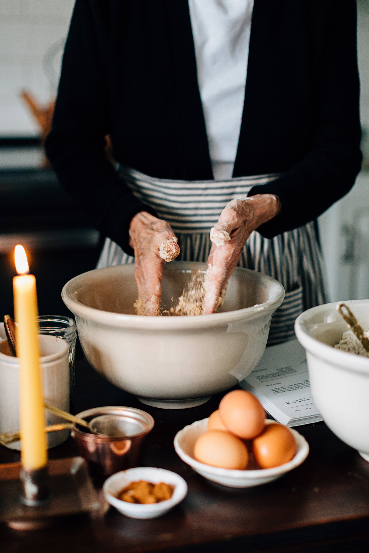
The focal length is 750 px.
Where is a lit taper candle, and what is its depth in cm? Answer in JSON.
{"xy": [30, 380], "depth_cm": 70.0}
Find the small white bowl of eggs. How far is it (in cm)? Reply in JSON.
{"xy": [240, 444], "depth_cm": 79.7}
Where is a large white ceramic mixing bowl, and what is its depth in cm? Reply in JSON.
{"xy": [171, 340], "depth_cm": 89.8}
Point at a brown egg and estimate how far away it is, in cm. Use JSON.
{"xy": [221, 450], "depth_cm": 78.6}
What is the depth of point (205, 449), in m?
0.794
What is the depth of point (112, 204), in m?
1.241
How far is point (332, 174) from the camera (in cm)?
130.3
